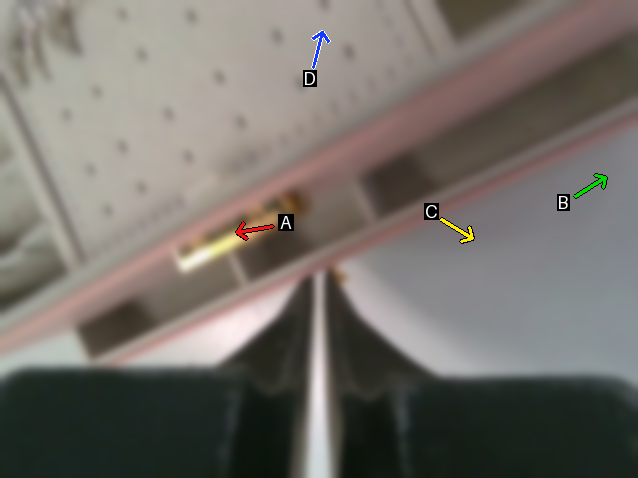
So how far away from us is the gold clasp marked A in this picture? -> Its depth is about 10.4 cm.
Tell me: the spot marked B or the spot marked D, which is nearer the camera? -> The spot marked D sits closer.
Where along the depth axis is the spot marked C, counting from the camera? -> Its depth is about 15.6 cm.
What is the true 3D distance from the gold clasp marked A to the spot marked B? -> Best guess: 12.2 cm.
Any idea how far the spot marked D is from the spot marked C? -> I get 9.5 cm.
